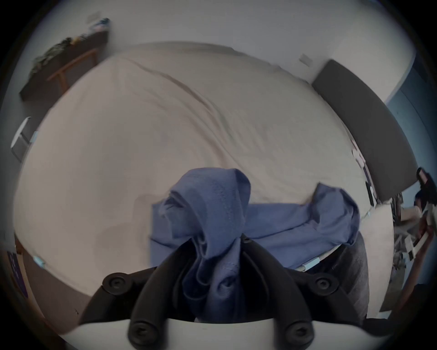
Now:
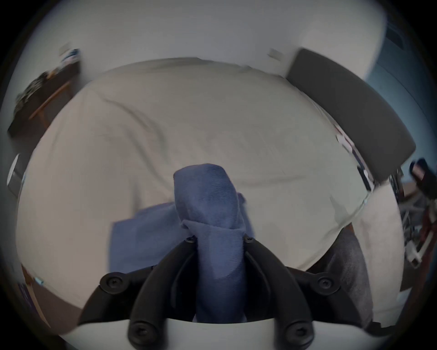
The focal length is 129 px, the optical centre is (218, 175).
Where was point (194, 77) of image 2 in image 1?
[234, 67]
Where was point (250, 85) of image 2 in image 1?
[283, 86]
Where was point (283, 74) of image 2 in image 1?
[310, 80]
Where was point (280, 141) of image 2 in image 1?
[311, 145]
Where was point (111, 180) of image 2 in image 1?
[163, 148]
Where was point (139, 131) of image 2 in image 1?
[191, 105]
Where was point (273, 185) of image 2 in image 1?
[308, 181]
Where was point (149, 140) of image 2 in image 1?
[204, 117]
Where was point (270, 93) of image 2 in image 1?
[300, 98]
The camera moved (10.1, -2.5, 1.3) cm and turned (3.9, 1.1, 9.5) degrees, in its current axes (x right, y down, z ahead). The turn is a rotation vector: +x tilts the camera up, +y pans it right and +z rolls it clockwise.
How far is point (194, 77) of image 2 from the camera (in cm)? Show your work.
In image 1: (234, 67)
Lens distortion: too large to triangulate
Estimated depth ≈ 52.7 cm
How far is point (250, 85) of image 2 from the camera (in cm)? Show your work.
In image 1: (283, 86)
Lens distortion: too large to triangulate
Estimated depth ≈ 60.4 cm
